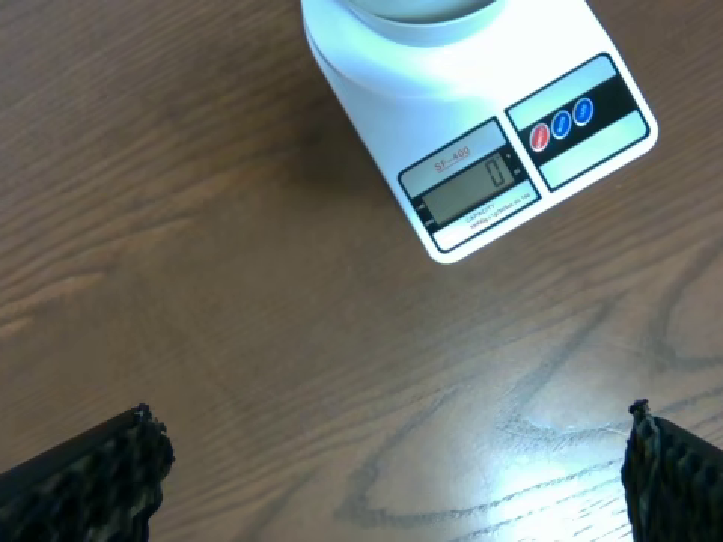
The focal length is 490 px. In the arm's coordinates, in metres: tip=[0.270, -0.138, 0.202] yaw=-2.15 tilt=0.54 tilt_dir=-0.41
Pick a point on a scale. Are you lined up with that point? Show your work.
Scale: at (491, 98)
Where the gripper would land: (431, 352)
Offset right in the image ≈ 0.035 m
Offset up in the image ≈ 0.147 m
Image right, in the arm's axes = (cos(yaw), sin(yaw)) = (cos(-2.15), sin(-2.15)) = (-0.547, -0.837)
Image up, in the arm's axes = (-sin(yaw), cos(yaw)) = (0.837, -0.547)
Move = offset right × image right + offset up × image up = 0.035 × (-0.547, -0.837) + 0.147 × (0.837, -0.547) = (0.104, -0.110) m
New position = tip + move = (0.270, -0.138) + (0.104, -0.110) = (0.374, -0.248) m
Distance to move = √(0.104² + (-0.110)²) = 0.151 m
Lined up (within 0.02 m)? 0.151 ≥ 0.02, so no
